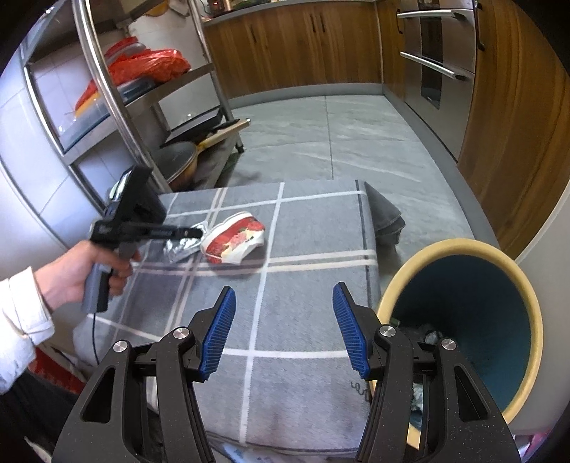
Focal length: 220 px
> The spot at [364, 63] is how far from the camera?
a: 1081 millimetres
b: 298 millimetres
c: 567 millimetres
a: 1081 millimetres
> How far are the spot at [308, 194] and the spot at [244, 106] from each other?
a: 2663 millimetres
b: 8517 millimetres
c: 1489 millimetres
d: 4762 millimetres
c: 1489 millimetres
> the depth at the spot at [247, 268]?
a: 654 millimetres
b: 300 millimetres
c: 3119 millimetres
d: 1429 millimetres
b: 300 millimetres
